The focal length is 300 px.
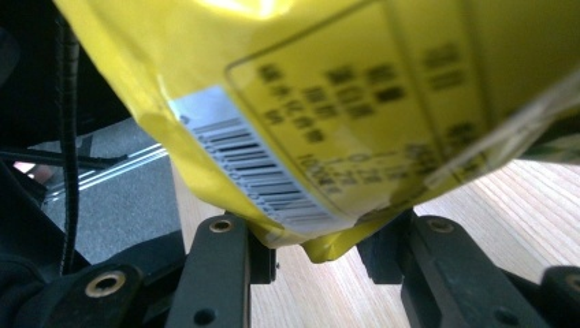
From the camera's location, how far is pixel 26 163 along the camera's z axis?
1063mm

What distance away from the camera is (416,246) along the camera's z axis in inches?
2.74

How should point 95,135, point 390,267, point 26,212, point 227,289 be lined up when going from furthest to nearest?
point 95,135 > point 26,212 > point 390,267 > point 227,289

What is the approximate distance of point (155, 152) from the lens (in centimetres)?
122.9

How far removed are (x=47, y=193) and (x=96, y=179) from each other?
20.5 cm

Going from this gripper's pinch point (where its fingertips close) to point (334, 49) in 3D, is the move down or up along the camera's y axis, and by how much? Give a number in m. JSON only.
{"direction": "up", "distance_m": 0.020}

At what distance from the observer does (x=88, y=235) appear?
1.039 metres

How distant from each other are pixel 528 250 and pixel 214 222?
0.170 meters

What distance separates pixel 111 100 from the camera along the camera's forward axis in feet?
3.804

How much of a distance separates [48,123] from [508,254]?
1453 mm

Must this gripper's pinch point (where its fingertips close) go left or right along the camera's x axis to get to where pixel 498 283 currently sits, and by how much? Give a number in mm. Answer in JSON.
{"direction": "right", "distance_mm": 30}

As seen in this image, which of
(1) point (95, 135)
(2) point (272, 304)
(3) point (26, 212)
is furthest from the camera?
(1) point (95, 135)

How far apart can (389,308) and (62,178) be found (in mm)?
1472

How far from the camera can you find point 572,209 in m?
0.165

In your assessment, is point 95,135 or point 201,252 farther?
point 95,135

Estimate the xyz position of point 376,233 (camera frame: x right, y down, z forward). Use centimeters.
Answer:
(2.3, 1.8, 7.8)

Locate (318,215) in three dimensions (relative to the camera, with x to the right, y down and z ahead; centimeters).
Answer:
(0.6, 1.1, 6.1)

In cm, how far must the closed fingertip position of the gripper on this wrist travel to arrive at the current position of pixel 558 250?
14.3

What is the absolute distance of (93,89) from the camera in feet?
3.646

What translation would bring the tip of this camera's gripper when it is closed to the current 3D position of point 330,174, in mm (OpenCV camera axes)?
(-2, -5, -62)

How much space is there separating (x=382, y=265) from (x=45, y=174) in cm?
154.3

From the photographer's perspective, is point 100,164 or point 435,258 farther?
point 100,164

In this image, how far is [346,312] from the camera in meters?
0.155

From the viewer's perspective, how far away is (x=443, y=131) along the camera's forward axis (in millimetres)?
41

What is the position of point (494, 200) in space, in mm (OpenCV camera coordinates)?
(123, 22, 177)

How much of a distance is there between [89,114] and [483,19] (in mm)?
1405
